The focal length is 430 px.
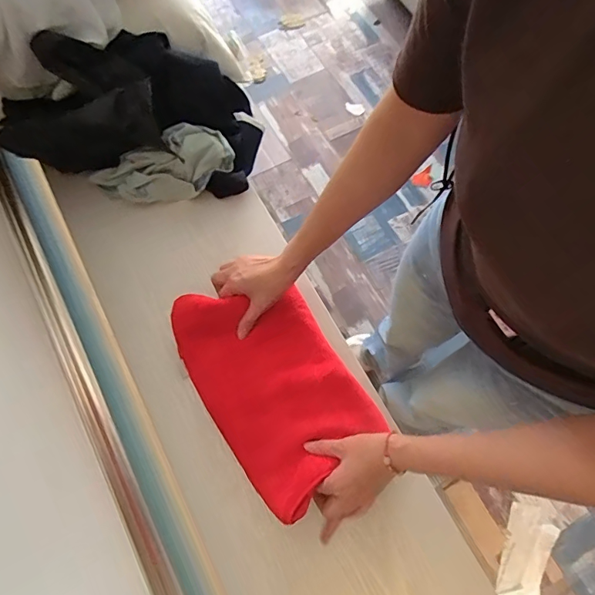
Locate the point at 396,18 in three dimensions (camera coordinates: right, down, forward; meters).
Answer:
(0.393, -1.109, 1.713)

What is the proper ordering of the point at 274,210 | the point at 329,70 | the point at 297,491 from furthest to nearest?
the point at 329,70, the point at 274,210, the point at 297,491

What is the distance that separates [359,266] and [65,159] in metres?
0.947

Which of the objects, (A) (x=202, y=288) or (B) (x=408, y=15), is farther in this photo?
(B) (x=408, y=15)

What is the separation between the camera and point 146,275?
2.299 ft

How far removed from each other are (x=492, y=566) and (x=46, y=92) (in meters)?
1.420

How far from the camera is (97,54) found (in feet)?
1.886

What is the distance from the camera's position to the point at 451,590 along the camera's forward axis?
53.9cm

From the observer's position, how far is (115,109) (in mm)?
574

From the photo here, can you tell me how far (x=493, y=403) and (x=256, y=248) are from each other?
426 mm

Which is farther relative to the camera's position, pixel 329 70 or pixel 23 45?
pixel 329 70

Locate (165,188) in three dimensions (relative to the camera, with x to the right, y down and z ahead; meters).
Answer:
(-0.201, -0.166, 0.657)

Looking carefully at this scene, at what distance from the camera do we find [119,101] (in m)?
0.567

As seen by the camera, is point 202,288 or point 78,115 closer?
point 78,115

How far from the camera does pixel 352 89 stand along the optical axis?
164.5 cm

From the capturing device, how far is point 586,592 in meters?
1.114

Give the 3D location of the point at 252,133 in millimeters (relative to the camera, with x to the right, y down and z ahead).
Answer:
(-76, -277, 729)

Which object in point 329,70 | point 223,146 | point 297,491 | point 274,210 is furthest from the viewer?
point 329,70

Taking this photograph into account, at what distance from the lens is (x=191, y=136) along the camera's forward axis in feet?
2.125

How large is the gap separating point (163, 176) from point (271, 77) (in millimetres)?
1216

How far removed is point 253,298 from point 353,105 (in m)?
1.295

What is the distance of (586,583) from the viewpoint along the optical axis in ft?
3.687

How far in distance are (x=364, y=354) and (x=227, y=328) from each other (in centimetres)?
73.4
